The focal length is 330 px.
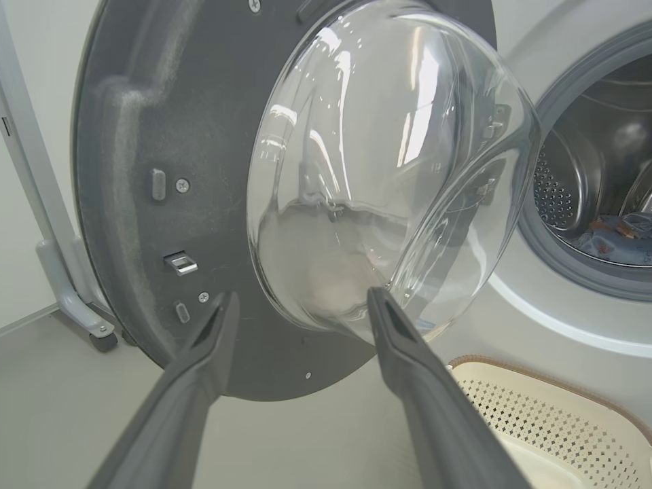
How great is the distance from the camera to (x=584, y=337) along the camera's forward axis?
19.71 inches

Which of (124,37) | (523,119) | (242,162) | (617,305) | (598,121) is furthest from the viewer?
(598,121)

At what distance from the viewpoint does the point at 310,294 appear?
0.239 metres

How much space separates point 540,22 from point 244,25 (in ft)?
1.276

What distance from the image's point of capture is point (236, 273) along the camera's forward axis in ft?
0.725

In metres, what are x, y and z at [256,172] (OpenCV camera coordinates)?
(-0.043, -0.045, 0.207)

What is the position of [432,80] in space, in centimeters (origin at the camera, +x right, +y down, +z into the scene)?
(7.1, -10.9, 23.0)

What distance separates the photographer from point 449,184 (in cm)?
25.0

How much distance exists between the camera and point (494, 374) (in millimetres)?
566

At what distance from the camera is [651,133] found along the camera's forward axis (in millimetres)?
645

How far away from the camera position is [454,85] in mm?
239

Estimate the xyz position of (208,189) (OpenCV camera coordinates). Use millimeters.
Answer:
(-67, -32, 187)

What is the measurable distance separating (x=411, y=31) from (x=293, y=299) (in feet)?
0.656

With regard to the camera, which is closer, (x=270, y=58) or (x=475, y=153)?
(x=270, y=58)

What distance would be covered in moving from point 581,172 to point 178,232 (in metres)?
0.842

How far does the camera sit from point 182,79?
0.161 meters

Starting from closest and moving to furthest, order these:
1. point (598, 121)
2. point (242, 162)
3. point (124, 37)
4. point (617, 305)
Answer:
point (124, 37) → point (242, 162) → point (617, 305) → point (598, 121)

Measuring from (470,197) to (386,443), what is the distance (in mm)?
480

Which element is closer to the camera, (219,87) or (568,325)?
(219,87)

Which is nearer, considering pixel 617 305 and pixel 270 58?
pixel 270 58

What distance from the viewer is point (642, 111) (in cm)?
64.1

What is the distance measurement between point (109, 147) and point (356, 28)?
6.43 inches

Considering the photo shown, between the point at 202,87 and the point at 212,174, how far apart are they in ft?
0.147
